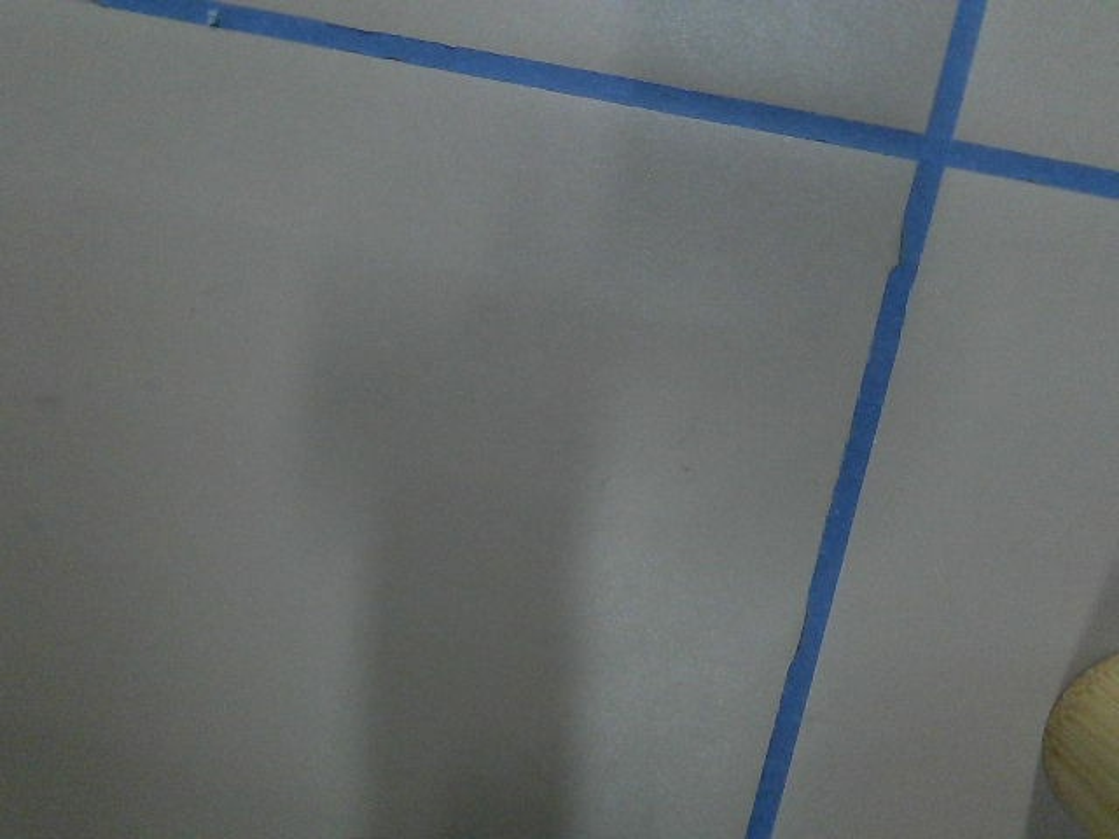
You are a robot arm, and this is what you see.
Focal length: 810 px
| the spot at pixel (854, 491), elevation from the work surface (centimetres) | 0.0 |
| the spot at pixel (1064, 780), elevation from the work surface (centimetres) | 1.7 |
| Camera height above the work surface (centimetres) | 32.0 |
